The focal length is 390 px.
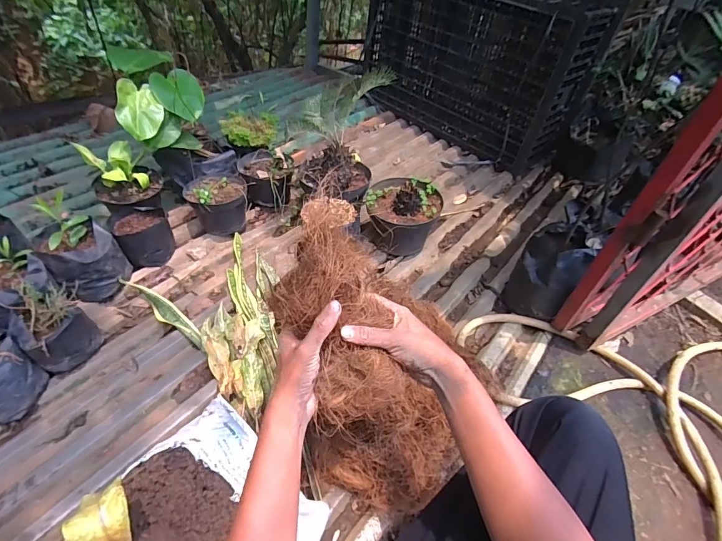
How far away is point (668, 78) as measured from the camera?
6.844 feet

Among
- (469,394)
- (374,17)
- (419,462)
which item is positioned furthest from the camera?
(374,17)

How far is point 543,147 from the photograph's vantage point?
1477 millimetres

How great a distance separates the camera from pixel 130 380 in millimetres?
800

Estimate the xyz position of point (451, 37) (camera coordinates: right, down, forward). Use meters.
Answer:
(0.340, -0.875, 1.448)

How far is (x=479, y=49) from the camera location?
139.5 centimetres

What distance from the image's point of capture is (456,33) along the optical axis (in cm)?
143.0

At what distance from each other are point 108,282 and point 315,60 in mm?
1739

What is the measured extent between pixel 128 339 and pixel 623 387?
1.119 m

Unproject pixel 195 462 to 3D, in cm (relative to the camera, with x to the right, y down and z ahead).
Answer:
(-27.2, 31.5, 63.1)

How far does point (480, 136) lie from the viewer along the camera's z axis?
4.981ft

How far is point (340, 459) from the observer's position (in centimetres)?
65.4

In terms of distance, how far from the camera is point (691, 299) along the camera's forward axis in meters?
1.083

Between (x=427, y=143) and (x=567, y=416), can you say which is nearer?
(x=567, y=416)

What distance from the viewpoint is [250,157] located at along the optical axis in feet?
3.986

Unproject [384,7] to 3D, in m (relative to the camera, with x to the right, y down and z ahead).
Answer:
(0.094, -1.069, 1.563)

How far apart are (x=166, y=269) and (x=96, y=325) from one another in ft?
0.710

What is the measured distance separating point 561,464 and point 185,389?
0.702 metres

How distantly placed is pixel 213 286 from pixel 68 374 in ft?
1.123

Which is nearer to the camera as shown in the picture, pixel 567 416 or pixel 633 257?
pixel 567 416

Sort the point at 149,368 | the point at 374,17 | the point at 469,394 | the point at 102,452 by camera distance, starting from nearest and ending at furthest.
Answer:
1. the point at 469,394
2. the point at 102,452
3. the point at 149,368
4. the point at 374,17

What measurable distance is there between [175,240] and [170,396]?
47.4 cm
